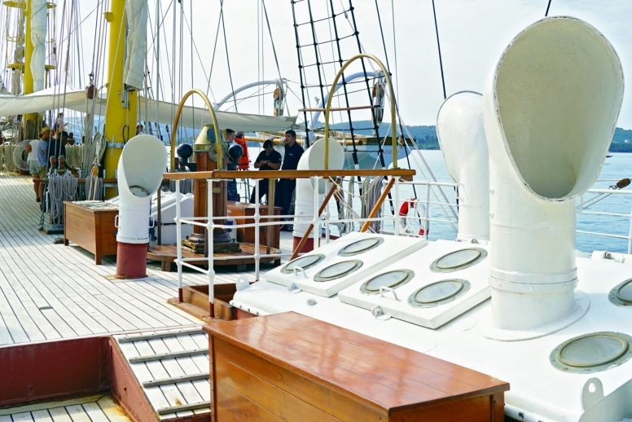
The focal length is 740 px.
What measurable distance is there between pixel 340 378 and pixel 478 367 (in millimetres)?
642

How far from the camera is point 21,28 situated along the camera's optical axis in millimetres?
27993

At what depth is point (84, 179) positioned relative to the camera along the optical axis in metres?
11.1

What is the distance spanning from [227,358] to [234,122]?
11.7 m

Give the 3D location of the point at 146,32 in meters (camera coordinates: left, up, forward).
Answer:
(2.48, 2.60, 10.57)

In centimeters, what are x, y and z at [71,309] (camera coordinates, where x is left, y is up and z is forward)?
(185, -75, 556)

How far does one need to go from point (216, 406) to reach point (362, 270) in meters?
1.32

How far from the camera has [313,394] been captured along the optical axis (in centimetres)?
280

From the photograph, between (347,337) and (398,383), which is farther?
(347,337)

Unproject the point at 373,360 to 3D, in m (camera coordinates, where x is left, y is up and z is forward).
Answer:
(-0.23, -0.60, 2.99)

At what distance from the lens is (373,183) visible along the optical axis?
29.1 ft

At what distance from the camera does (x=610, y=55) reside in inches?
123

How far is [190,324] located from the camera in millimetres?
5080

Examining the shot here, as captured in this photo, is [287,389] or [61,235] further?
[61,235]

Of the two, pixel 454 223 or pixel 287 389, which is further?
pixel 454 223

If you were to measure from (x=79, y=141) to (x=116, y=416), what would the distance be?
1555 centimetres

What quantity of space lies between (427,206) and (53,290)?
3.46 m

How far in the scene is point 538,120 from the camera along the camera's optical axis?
3315 millimetres

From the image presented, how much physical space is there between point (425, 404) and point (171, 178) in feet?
13.0

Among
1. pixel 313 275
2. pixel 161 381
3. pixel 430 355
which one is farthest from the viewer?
pixel 313 275

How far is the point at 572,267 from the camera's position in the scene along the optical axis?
3192 mm

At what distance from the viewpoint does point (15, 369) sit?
4.38 metres

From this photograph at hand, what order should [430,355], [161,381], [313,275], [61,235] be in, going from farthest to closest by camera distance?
[61,235]
[313,275]
[161,381]
[430,355]
